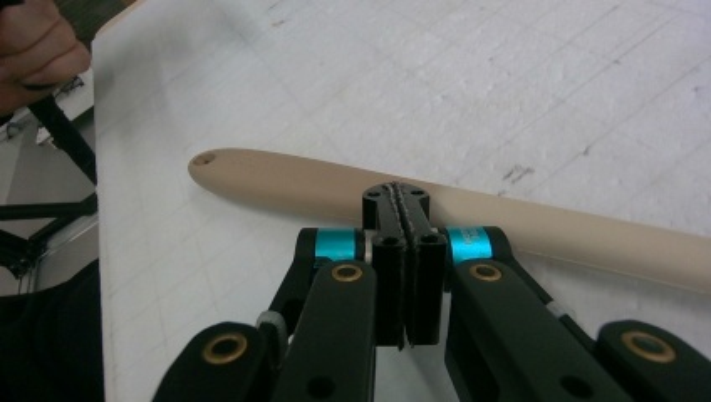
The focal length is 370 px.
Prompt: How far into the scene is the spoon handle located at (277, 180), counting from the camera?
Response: 0.128 m

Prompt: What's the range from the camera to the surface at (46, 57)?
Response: 0.235 m

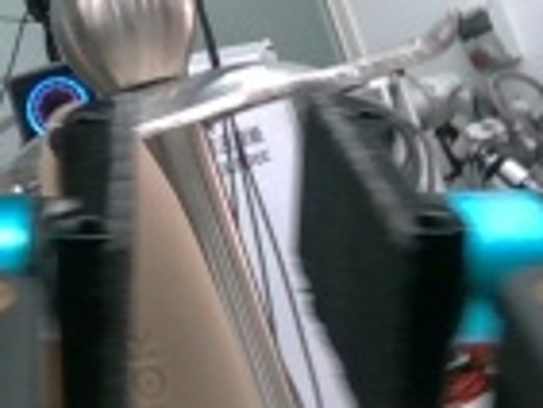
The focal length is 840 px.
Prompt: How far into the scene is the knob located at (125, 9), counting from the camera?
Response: 0.175 m

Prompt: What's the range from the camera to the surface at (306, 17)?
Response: 3.651 m

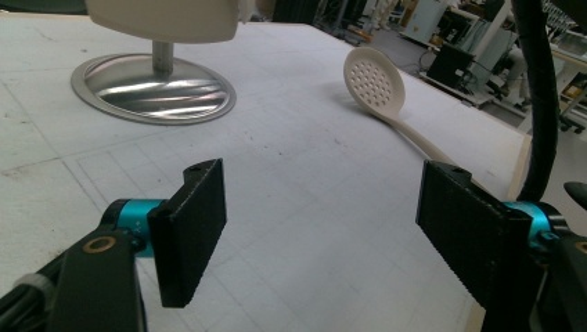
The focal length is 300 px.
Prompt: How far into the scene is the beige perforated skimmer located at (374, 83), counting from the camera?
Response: 0.404 m

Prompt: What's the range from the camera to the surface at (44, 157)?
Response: 0.191 m

